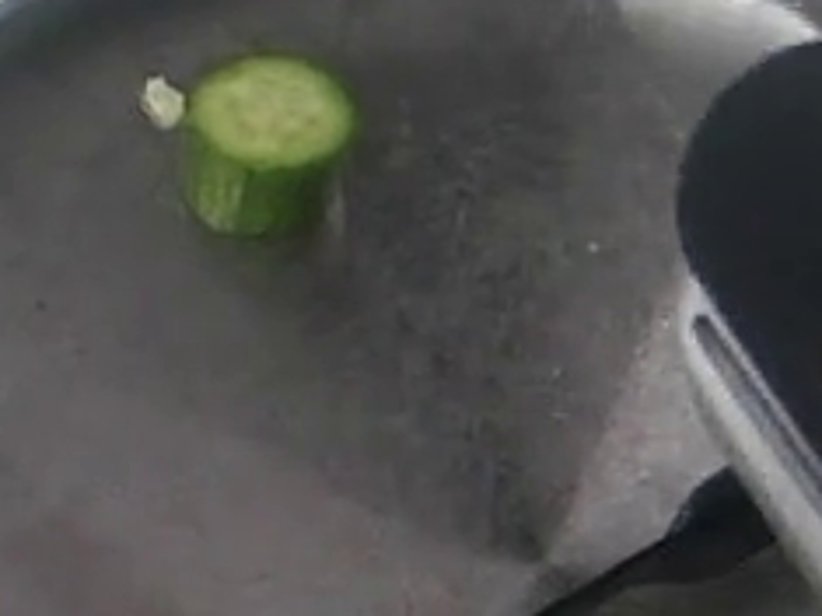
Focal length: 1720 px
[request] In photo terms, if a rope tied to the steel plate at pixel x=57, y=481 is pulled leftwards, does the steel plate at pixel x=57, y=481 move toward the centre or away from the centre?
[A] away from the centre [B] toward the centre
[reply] A
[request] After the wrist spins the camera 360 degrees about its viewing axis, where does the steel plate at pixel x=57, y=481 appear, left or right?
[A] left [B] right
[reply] A
